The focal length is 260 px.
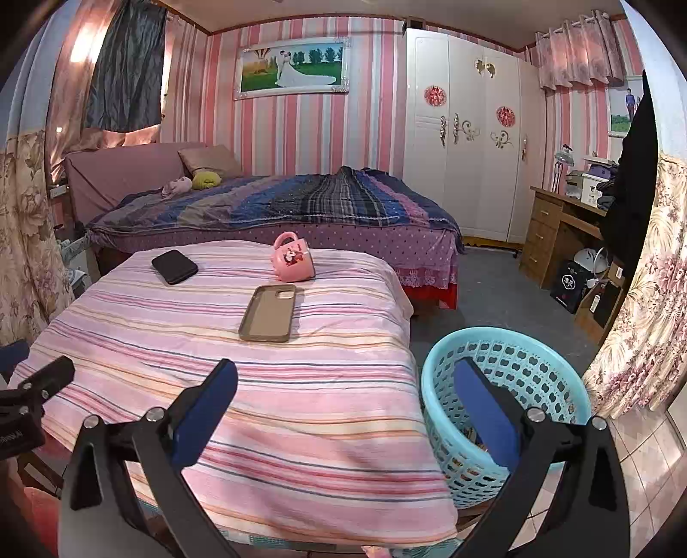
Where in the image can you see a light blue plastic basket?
(509,382)

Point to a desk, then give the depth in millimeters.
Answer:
(558, 232), 1429 millimeters

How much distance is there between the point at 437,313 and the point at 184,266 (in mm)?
1189

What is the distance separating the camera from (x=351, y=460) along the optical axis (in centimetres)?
20.2

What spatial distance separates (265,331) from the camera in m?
0.365

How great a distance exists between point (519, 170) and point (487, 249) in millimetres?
912

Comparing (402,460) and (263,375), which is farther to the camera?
(263,375)

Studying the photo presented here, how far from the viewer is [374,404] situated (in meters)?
0.258

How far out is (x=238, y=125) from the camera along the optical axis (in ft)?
8.352

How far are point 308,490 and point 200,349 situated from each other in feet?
0.792

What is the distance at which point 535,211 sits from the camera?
1703mm

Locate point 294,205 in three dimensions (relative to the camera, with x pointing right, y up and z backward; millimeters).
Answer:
(-217, 332, -1113)

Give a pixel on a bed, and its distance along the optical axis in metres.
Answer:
(275, 206), 1.110 metres

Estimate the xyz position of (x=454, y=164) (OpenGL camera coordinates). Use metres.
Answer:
(1.012, 1.085, -2.124)

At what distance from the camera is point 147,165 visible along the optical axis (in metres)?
1.645

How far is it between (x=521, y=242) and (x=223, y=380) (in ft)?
10.010

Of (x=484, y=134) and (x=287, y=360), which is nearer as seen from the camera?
(x=287, y=360)

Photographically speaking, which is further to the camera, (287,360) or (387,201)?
(387,201)

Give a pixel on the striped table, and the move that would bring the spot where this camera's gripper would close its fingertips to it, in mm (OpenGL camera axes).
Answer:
[266,386], offset (-90, -84, -149)

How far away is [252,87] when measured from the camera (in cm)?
231.3

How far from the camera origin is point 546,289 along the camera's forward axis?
1.630 metres
